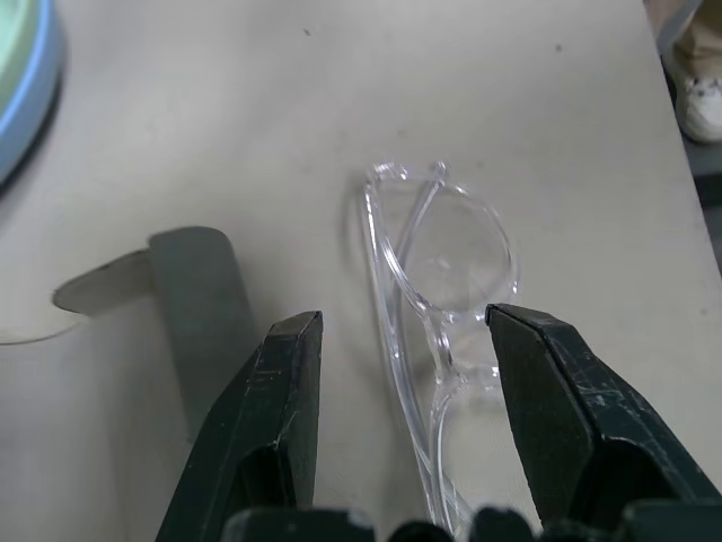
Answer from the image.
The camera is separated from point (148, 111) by 0.177 m.
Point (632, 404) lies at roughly 0.065 m from the camera.
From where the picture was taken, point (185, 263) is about 0.120 m away.
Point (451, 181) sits 0.149 m from the camera.
